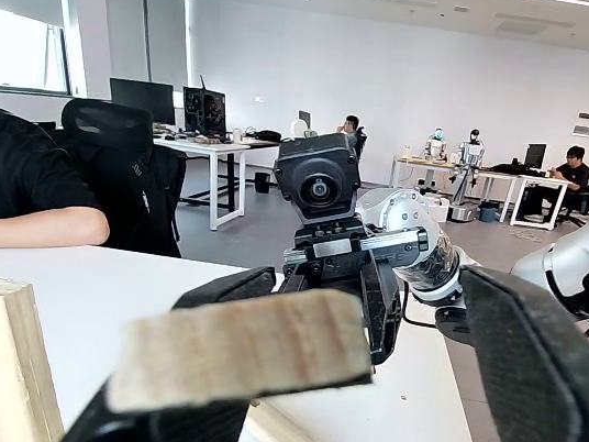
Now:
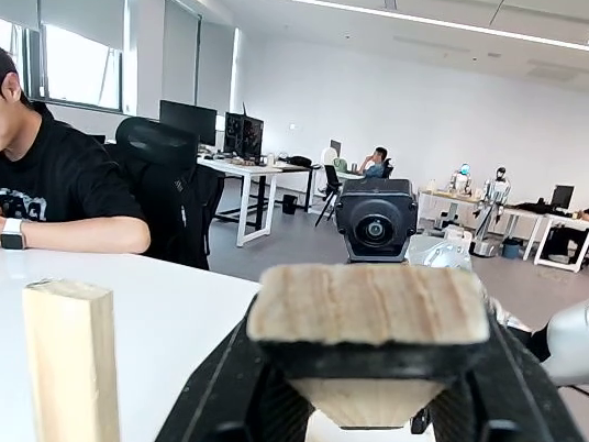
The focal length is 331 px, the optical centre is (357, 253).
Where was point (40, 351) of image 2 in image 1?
out of view
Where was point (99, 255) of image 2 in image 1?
[54, 249]
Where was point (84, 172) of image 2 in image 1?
[26, 161]
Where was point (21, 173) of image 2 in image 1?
out of view
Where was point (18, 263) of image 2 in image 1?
out of view
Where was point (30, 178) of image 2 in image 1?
out of view
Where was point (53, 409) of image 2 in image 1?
out of view
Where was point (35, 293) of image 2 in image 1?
out of view
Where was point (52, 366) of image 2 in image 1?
out of view
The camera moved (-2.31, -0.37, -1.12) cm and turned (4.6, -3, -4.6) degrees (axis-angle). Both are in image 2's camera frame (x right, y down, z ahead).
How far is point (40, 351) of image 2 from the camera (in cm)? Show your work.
Match in image 1: out of view, so can't triangulate
Depth: about 17.3 cm
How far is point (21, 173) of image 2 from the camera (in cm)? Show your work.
Match in image 1: out of view, so can't triangulate
Depth: about 75.5 cm
